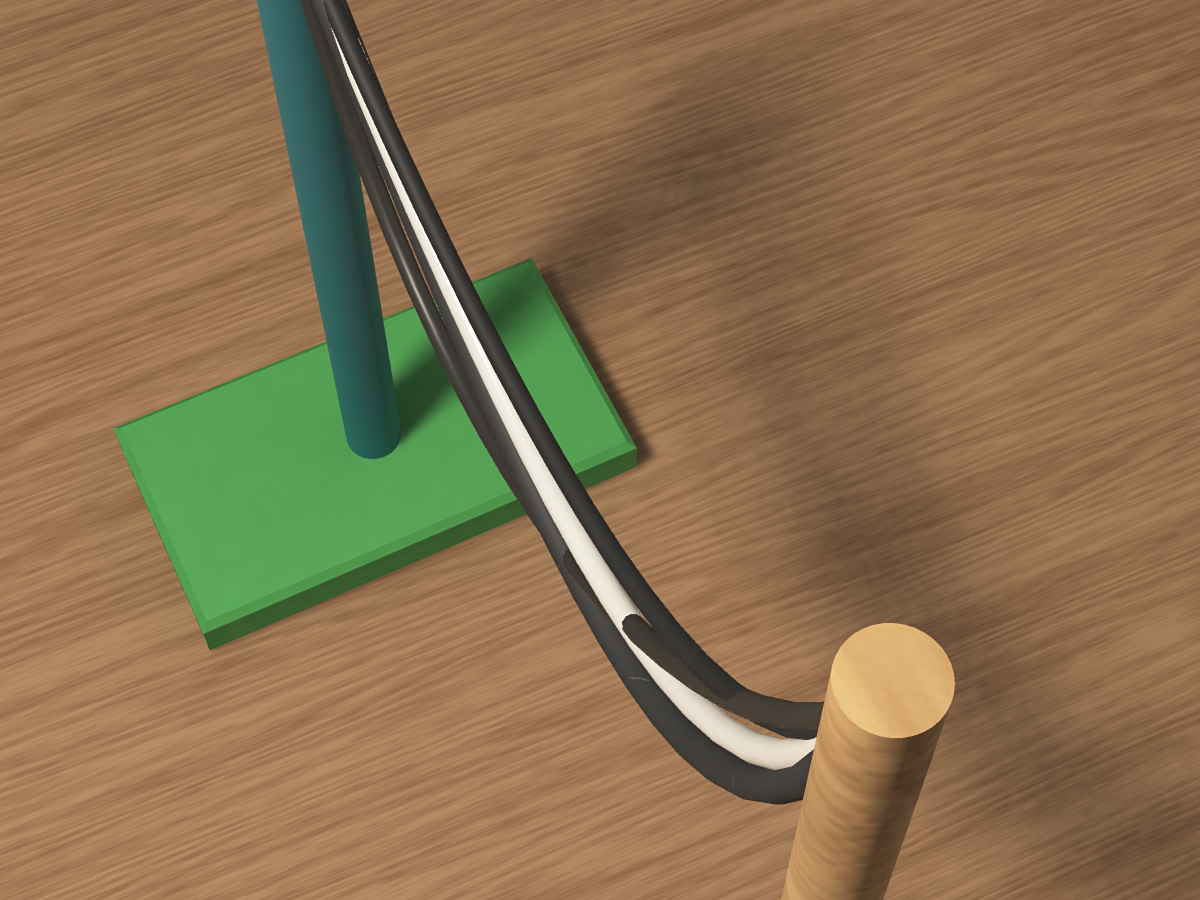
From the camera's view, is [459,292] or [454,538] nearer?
[459,292]

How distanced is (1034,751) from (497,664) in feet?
0.464

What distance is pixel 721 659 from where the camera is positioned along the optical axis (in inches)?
24.85

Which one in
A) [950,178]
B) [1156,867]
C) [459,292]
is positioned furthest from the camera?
[950,178]

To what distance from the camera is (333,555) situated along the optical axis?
0.629 metres

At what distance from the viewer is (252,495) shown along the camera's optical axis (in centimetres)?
63.7

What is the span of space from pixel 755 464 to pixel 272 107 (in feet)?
0.606

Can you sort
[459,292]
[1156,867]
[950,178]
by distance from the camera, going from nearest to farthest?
[459,292], [1156,867], [950,178]

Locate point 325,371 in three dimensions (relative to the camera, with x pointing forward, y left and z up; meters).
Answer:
(0.655, 0.075, 0.021)

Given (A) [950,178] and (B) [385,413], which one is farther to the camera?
(A) [950,178]

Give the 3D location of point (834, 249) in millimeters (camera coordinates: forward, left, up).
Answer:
(690, -68, 58)

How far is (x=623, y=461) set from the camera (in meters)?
0.649

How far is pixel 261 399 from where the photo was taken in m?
0.651

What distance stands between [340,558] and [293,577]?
0.013m

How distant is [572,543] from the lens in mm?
424

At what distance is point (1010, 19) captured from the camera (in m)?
0.729

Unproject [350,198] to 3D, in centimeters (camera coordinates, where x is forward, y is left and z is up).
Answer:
(53.5, 5.6, 5.6)

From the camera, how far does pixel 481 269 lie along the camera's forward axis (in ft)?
2.255

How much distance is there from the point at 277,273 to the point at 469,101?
8.1 centimetres

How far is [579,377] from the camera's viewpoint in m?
0.654

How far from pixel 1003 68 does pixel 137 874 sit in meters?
0.345

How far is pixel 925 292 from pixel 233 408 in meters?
0.198
